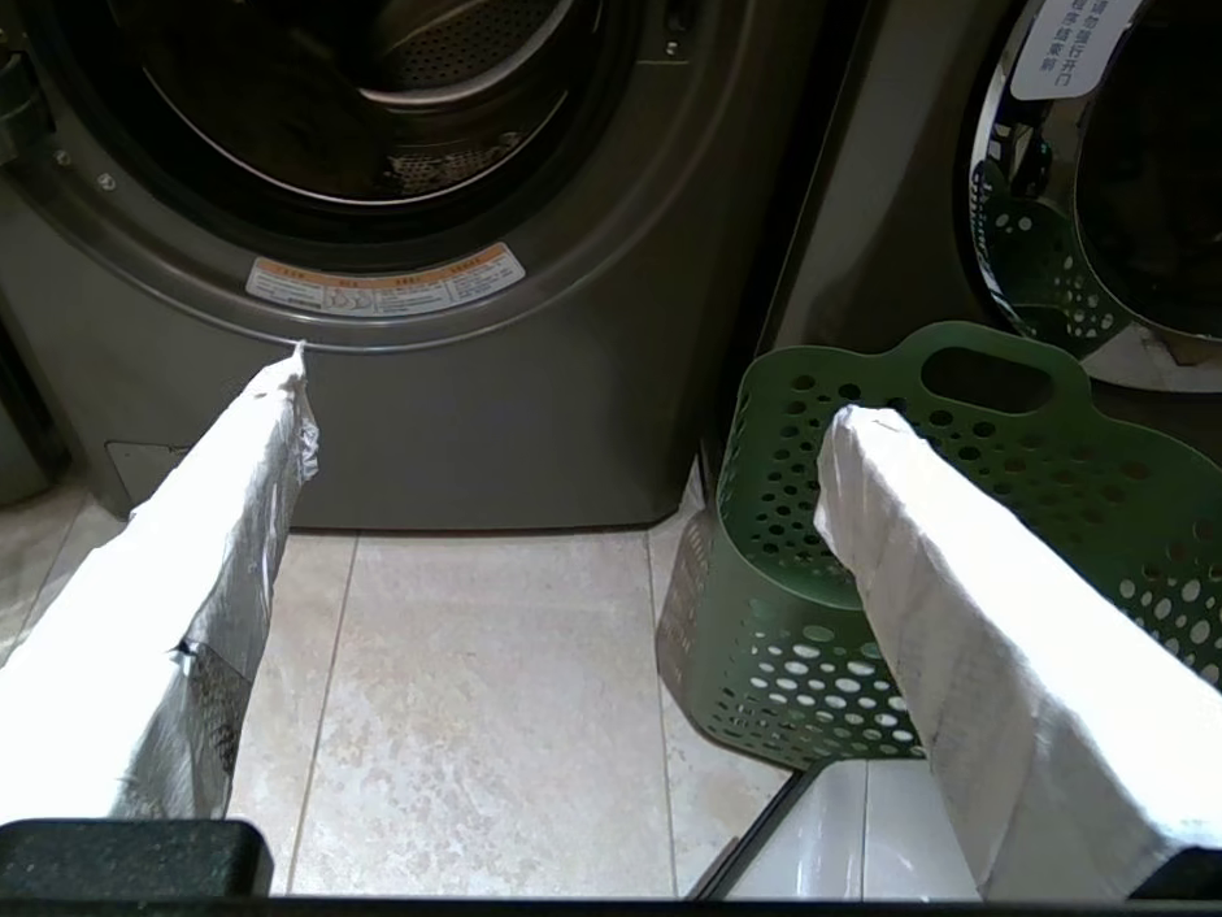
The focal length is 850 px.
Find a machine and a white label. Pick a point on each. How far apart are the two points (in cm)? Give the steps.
Machine: at (551, 200), depth ≈ 69.9 cm
White label: at (423, 291), depth ≈ 75.7 cm
Difference in the image plane ≈ 12.6 cm
Depth difference = 75.7 - 69.9 = 5.8 cm
Straight-line distance = √(difference in the image plane² + depth difference²) = √(12.6² + 5.8²) = 13.9 cm
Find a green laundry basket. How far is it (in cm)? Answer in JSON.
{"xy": [1117, 492], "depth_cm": 71.9}
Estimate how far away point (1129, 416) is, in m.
0.762
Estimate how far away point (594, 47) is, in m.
0.621
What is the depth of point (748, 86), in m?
0.600
